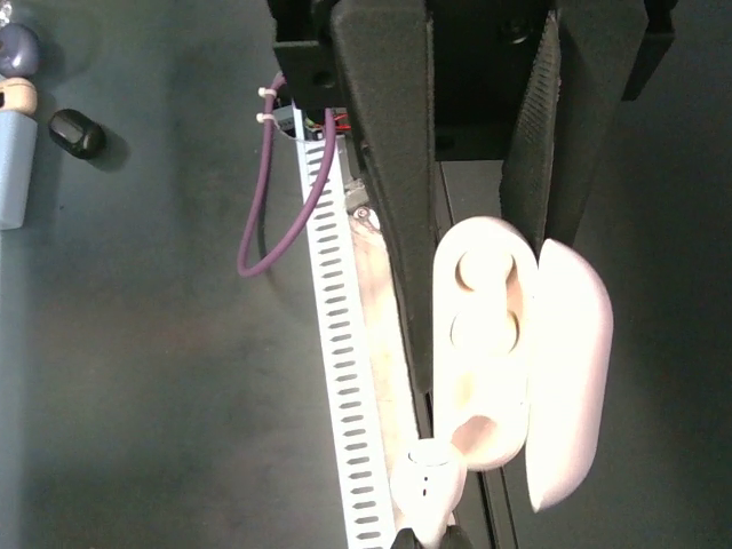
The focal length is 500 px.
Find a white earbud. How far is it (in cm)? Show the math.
Pixel: (429, 468)
Edge pixels: (393, 474), (457, 504)
Span in pixels = √((457 − 393)² + (504 − 474)²) = 71 px
True span ≈ 1.6 cm
Distance = focal length × true span ÷ span in pixels = 500 × 1.6 ÷ 71 = 11.3 cm
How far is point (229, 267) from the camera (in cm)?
45.2
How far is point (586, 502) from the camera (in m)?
0.356
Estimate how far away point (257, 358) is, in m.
0.428
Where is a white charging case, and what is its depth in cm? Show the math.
Pixel: (523, 309)
Edge pixels: (434, 364), (607, 364)
Span in pixels = 607 − 434 = 173 px
True span ≈ 4.1 cm
Distance = focal length × true span ÷ span in pixels = 500 × 4.1 ÷ 173 = 11.8 cm
